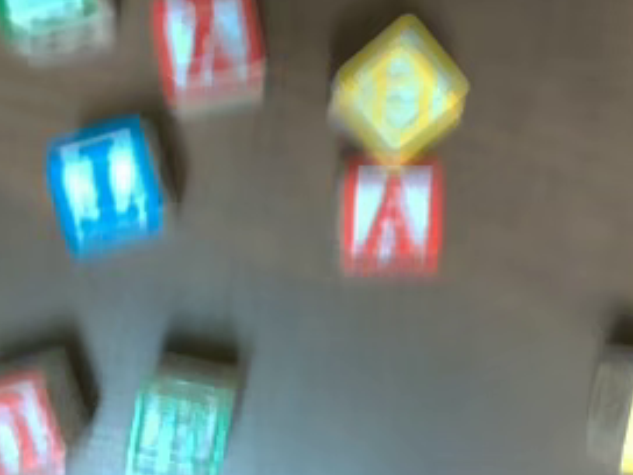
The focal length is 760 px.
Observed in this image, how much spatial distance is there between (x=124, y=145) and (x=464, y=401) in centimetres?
14.5

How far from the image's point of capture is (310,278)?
26.2 centimetres

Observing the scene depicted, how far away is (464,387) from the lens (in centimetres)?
26.7

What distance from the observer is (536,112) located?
263 mm

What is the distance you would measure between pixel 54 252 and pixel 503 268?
0.509 feet

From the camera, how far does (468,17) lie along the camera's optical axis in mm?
260

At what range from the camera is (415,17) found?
259 mm

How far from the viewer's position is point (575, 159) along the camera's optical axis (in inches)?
10.41

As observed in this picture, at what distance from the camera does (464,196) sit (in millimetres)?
263

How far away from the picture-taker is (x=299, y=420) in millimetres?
265

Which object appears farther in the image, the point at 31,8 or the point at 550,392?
the point at 550,392

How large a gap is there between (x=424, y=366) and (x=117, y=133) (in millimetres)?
130

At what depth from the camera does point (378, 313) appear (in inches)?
10.39

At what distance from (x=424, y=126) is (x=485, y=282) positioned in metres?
0.07

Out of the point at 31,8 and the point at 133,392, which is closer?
the point at 31,8

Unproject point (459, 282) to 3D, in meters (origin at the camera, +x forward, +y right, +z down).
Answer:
(0.265, 0.050, 0.016)

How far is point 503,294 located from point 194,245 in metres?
0.11

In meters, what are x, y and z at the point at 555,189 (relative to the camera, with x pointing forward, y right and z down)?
(0.264, 0.082, -0.016)

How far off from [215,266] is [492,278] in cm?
9.6

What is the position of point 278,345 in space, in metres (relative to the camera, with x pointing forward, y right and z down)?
(0.263, -0.013, 0.038)
